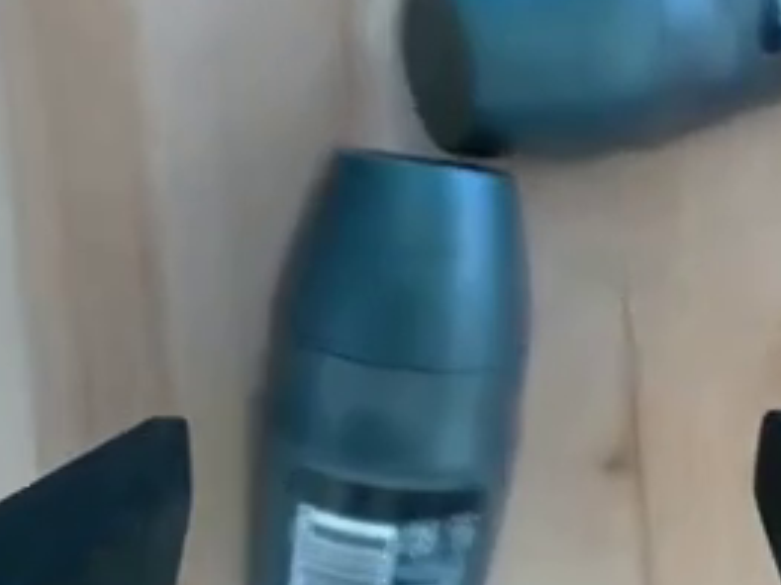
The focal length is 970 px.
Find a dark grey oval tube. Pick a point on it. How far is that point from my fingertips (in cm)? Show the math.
Where the fingertips would meet: pixel (499, 469), depth ~ 10.9 cm
Dark grey oval tube: pixel (399, 325), depth ~ 14.5 cm
Forward = object depth - fingertip depth = 14.5 - 10.9 = 3.6 cm
Right of the fingertips ~ -1.1 cm
Down from the fingertips ~ -1.5 cm
Straight-line distance = sqrt(forward**2 + right**2 + down**2) = sqrt(3.6**2 + (-1.1)**2 + (-1.5)**2) = 4.1 cm
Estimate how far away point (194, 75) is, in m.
0.188
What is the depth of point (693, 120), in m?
0.167
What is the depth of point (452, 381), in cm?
14.8
